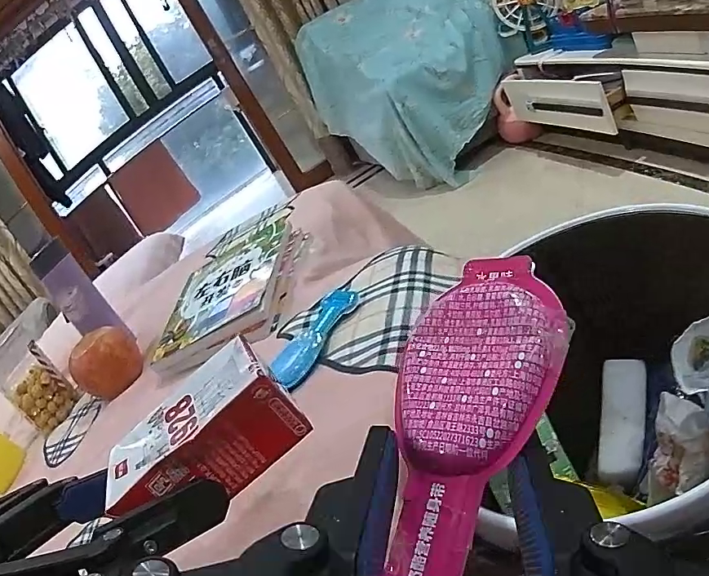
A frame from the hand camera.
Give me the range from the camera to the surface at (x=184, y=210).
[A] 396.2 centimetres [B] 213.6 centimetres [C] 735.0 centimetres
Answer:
A
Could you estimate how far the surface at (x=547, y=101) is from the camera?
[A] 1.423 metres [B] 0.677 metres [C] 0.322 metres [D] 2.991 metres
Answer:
A
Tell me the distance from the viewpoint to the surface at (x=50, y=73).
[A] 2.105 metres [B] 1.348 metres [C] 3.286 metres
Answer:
C
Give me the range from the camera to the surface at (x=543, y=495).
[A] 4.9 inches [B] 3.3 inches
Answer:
B
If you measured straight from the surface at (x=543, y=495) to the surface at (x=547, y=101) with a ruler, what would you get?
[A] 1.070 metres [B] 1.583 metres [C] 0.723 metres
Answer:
B
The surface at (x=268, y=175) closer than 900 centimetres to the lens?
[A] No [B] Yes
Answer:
B
